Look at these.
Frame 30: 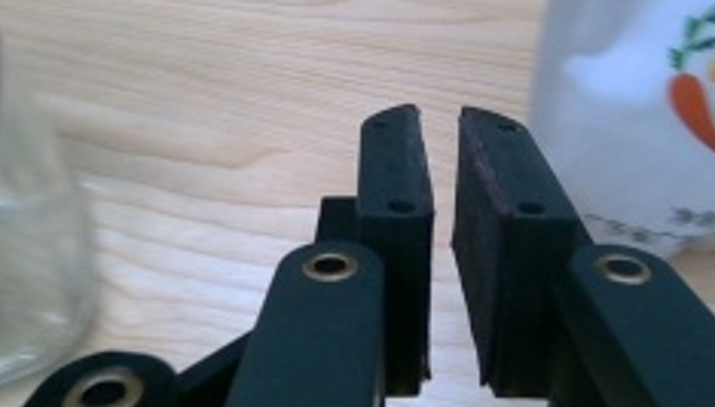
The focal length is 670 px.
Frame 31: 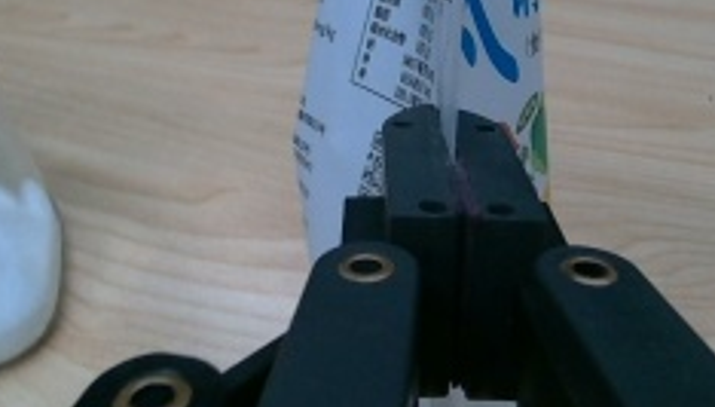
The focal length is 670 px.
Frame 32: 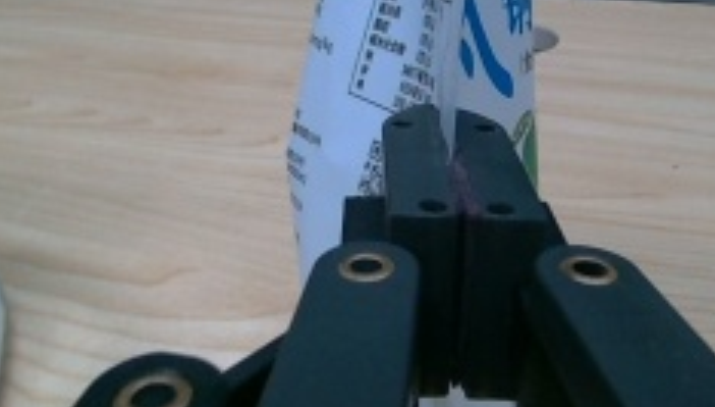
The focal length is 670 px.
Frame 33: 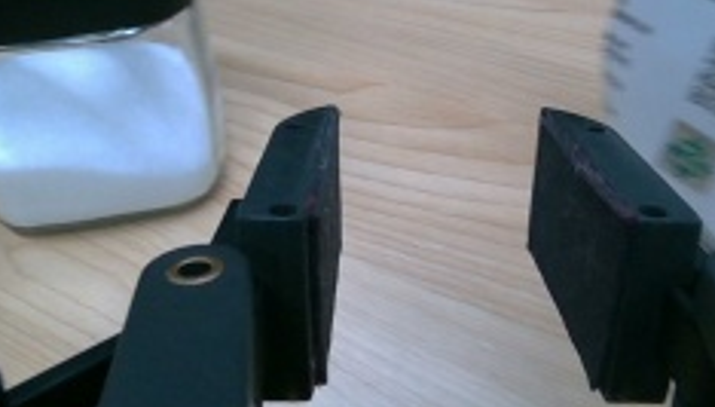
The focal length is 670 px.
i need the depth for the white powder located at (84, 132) The z-distance from the camera to the white powder located at (84, 132) is 19.0 cm.
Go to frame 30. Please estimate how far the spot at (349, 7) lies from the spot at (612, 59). In the real scene, the spot at (349, 7) and the spot at (612, 59) are separated by 16.5 cm, point to point.
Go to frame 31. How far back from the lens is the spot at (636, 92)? Seen from the camera, the spot at (636, 92) lies at a depth of 28.4 cm.
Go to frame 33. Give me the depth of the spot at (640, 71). The z-distance from the camera to the spot at (640, 71) is 14.5 cm.
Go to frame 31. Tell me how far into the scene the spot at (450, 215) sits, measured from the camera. The range from the camera to the spot at (450, 215) is 7.9 cm.
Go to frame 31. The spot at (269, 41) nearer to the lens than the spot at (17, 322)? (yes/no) no
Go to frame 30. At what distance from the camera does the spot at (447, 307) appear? The z-distance from the camera to the spot at (447, 307) is 18.1 cm.
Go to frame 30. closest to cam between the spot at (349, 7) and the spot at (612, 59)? In the depth comparison of the spot at (349, 7) and the spot at (612, 59), the closer one is the spot at (612, 59).
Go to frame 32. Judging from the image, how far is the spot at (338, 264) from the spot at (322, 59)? The distance from the spot at (338, 264) to the spot at (322, 59) is 6.3 cm.
